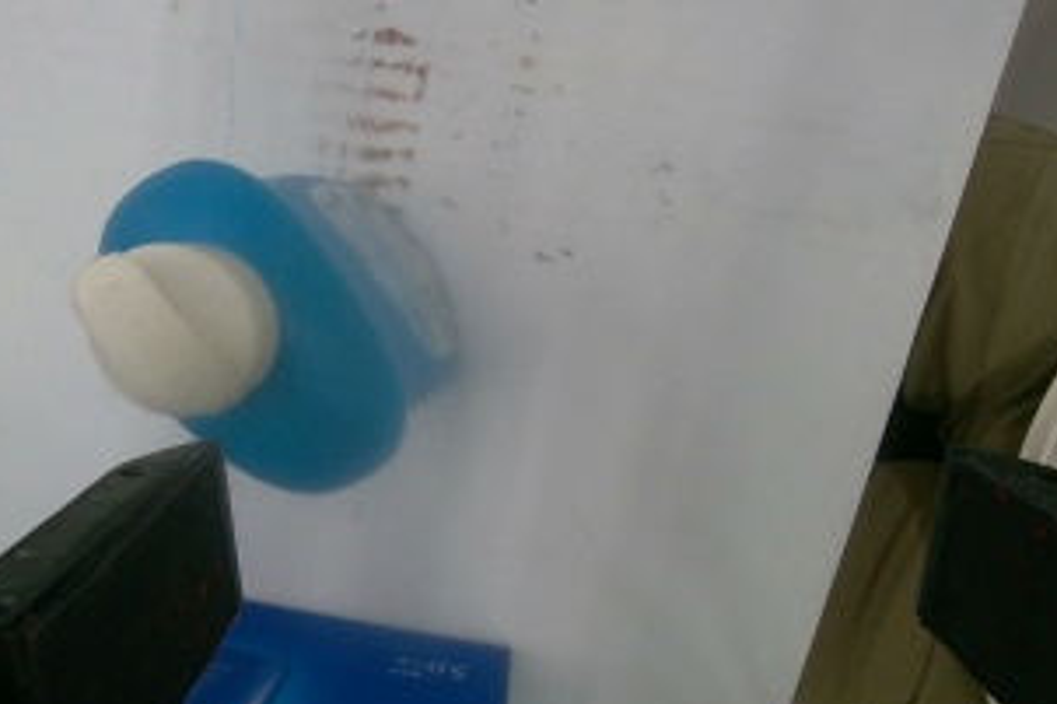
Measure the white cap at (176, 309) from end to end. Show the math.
True size: about 3.1 cm
Opposite edges: (176, 246), (176, 415)
Size in the image = 415 - 246 = 169 px
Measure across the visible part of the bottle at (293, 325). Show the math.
True size: about 8.0 cm
Opposite edges: (112, 211), (414, 402)
Size in the image = sqrt((414 - 112)^2 + (402 - 211)^2) = 357 px
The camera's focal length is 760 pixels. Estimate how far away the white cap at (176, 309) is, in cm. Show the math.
Distance = focal length * true size / size in the image = 760 * 3.1 / 169 = 13.9 cm
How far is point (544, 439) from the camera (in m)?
0.341
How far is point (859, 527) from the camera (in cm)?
48.1
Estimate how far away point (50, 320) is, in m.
0.336
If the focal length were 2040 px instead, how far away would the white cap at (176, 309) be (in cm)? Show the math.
Distance = focal length * true size / size in the image = 2040 * 3.1 / 169 = 37.4 cm
